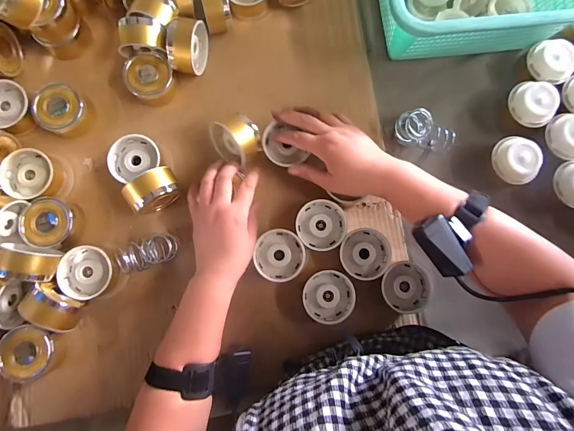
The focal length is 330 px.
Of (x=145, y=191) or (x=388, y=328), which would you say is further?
(x=388, y=328)

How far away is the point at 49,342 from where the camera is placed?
412mm

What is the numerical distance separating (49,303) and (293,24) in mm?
501

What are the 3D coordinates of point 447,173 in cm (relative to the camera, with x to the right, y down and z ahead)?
(23.5, -6.2, 48.1)

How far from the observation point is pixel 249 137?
16.30 inches

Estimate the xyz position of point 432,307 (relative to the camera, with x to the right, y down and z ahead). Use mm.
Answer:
(203, 128, 459)

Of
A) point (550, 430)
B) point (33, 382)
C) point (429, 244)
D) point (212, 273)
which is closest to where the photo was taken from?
point (550, 430)

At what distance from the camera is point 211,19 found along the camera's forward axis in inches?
17.48

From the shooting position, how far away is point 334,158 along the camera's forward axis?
1.332ft

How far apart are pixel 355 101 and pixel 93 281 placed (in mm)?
440

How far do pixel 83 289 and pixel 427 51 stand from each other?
1.878ft

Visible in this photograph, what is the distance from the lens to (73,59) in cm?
47.6

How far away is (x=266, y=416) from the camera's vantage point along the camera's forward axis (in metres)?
0.29

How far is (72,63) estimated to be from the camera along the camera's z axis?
0.48 metres

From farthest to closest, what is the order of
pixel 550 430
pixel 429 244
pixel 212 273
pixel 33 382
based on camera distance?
pixel 33 382, pixel 212 273, pixel 429 244, pixel 550 430

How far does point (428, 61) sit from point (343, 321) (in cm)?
41.3

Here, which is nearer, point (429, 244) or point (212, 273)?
point (429, 244)

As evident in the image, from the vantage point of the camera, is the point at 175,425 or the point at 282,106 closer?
the point at 175,425

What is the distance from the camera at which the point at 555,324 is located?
294 mm

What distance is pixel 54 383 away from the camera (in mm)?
433

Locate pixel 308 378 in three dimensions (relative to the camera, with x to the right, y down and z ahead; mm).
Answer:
(21, 157, 318)

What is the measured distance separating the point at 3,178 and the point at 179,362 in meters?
0.34

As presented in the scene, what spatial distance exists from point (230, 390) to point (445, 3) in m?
0.61
